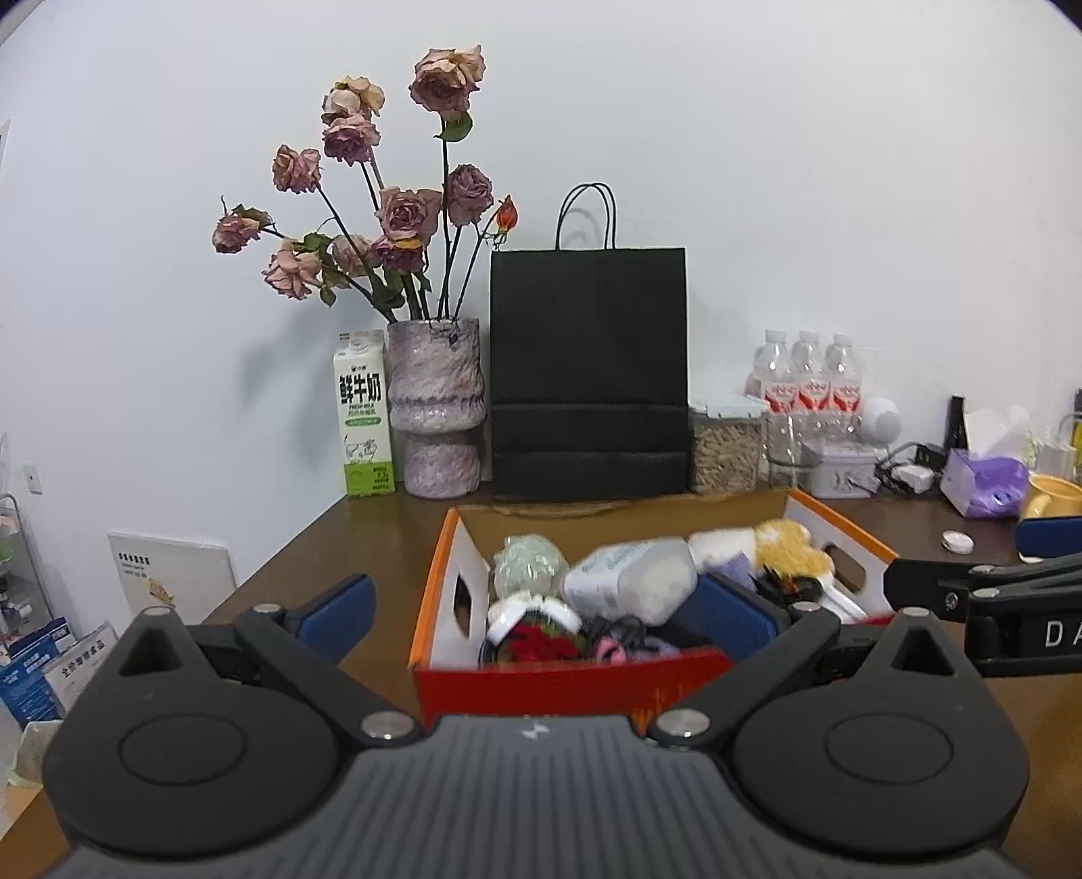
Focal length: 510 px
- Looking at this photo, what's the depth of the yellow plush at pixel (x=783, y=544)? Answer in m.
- 0.378 meters
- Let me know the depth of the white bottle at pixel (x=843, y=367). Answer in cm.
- 68.3 centimeters
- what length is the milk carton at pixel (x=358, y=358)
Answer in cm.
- 23.7 centimeters
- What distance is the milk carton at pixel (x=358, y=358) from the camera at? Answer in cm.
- 66.8 centimeters
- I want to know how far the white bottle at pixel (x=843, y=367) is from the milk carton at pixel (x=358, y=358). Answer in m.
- 0.732 meters
